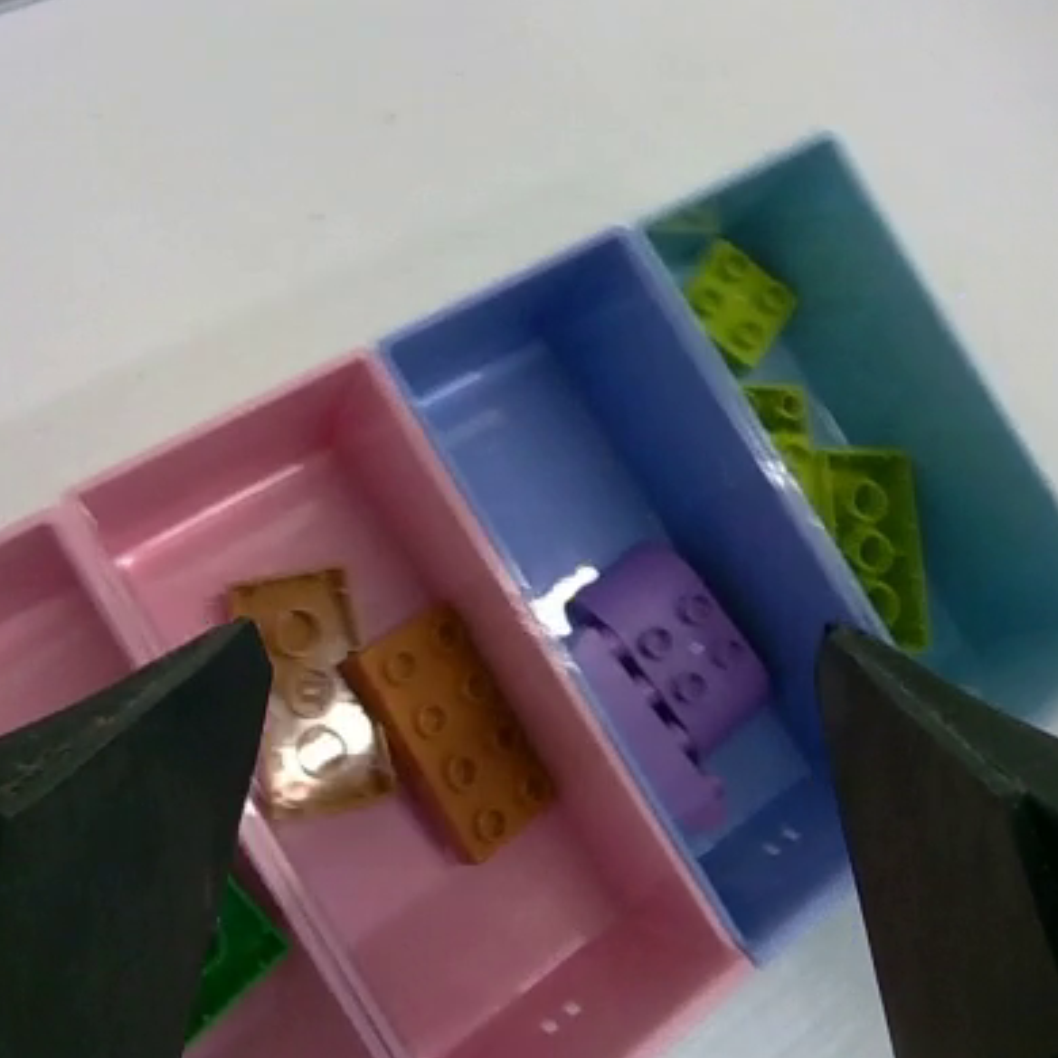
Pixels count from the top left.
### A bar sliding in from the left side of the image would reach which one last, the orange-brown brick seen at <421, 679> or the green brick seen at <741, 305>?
the green brick

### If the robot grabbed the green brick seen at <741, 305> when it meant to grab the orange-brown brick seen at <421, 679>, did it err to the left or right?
right

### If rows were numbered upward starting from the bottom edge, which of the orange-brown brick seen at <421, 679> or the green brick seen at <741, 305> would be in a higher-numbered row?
the green brick

